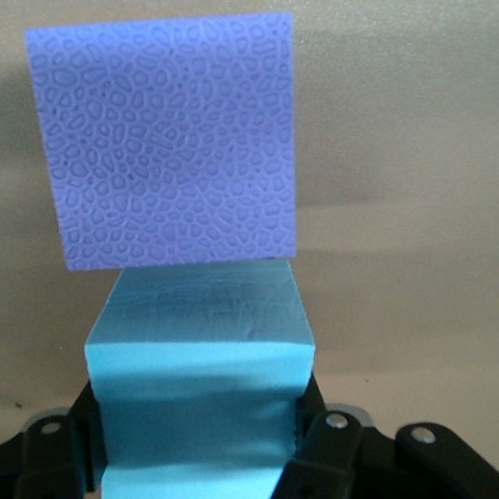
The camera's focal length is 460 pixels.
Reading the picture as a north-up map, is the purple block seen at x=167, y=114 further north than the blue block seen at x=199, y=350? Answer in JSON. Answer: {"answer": "yes"}
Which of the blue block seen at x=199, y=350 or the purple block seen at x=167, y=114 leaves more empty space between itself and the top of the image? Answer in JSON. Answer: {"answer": "the blue block"}
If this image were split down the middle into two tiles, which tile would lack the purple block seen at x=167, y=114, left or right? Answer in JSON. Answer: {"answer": "right"}
